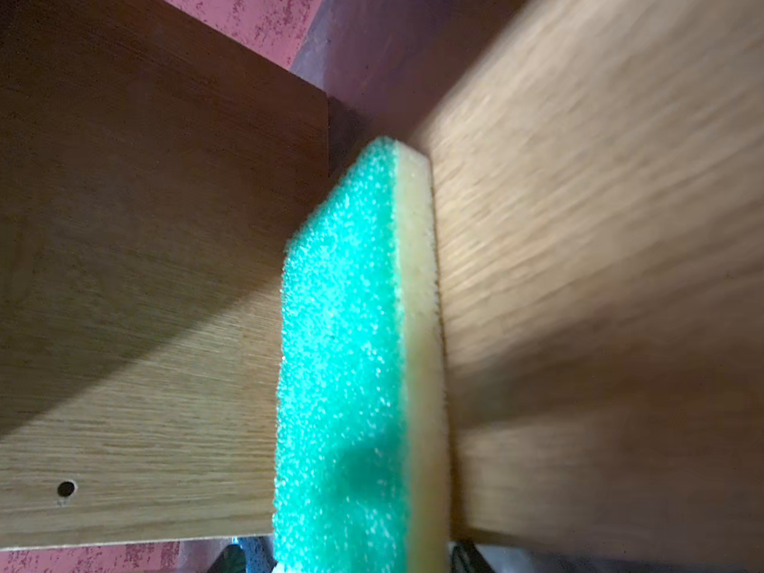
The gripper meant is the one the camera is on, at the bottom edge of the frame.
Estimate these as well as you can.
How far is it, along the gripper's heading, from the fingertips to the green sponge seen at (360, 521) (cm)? Roughly 1.0 cm ahead of the tips.
